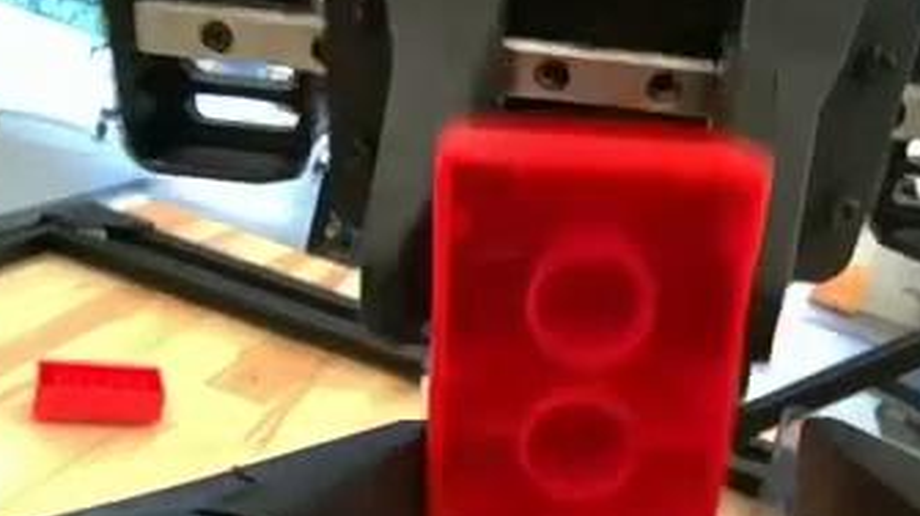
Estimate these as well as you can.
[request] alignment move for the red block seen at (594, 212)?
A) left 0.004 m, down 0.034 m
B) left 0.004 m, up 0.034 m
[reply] B) left 0.004 m, up 0.034 m
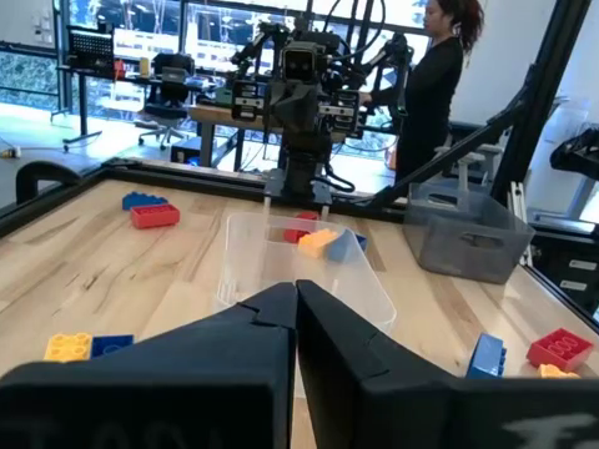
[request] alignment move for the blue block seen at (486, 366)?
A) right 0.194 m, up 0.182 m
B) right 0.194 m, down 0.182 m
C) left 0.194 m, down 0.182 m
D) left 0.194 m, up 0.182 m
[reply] B) right 0.194 m, down 0.182 m
